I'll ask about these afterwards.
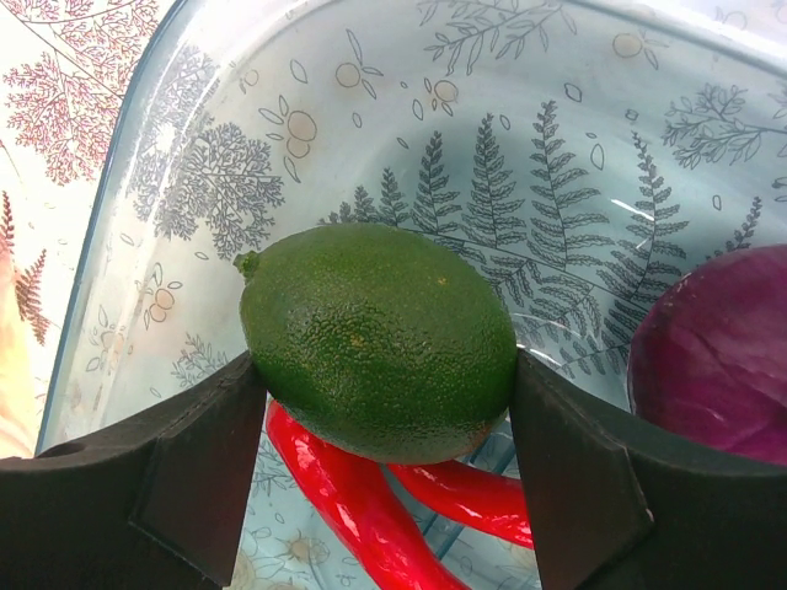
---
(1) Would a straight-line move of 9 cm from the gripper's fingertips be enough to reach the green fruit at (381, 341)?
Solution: Yes.
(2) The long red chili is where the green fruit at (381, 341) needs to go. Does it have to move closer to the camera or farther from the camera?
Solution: Farther.
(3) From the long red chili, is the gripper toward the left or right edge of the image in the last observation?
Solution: Right.
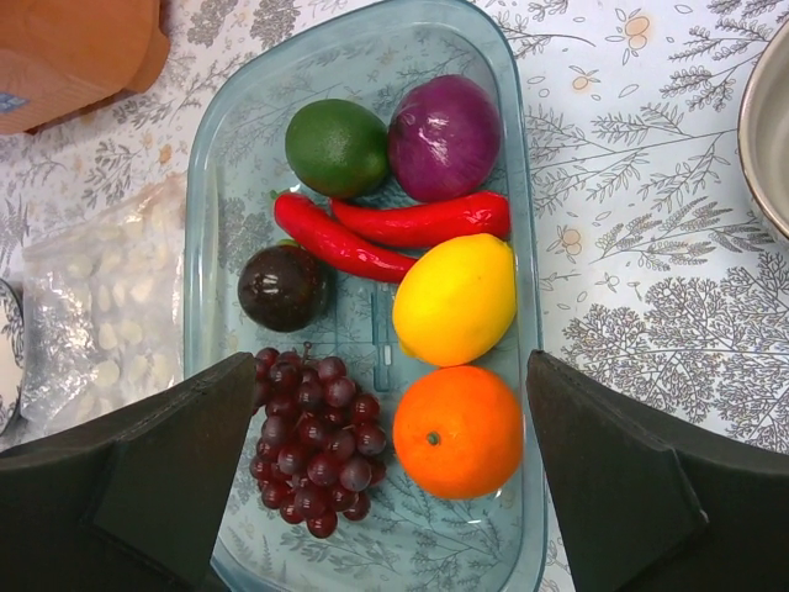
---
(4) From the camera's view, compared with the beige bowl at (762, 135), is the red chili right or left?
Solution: Left.
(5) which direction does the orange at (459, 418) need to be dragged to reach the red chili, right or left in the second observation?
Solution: Left.
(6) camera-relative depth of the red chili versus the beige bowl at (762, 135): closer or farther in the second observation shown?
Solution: Farther.
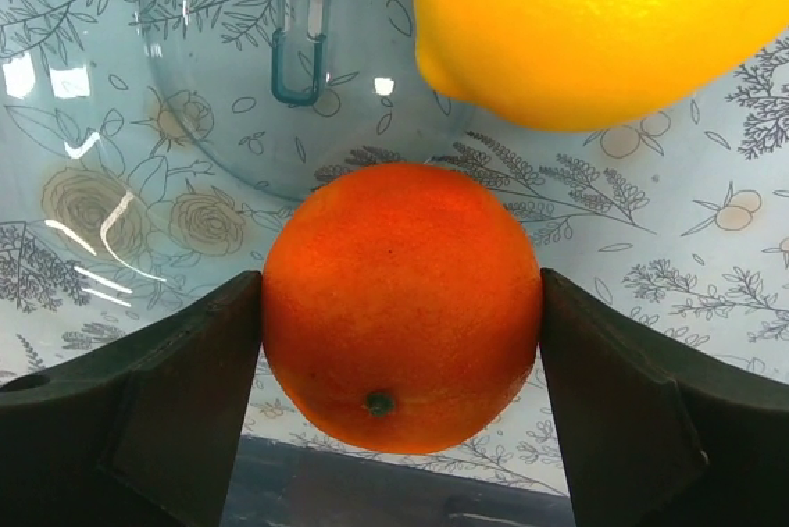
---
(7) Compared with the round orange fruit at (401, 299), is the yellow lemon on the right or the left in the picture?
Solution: Right.
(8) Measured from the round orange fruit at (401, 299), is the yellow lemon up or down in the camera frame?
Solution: Up.
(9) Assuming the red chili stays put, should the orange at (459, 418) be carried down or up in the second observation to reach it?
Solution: Up.
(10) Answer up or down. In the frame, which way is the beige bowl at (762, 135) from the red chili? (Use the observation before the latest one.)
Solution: Up.
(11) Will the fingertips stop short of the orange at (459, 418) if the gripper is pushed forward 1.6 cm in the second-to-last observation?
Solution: Yes.
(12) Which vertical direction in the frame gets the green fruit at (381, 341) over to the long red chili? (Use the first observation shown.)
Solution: Down.
